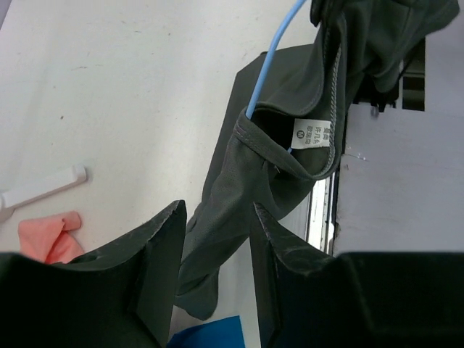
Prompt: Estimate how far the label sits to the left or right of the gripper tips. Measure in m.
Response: 0.074 m right.

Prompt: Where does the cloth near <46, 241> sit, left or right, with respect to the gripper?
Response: Left.

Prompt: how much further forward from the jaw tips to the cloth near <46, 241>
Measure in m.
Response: About 0.126 m.

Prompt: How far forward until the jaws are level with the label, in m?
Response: About 0.093 m.

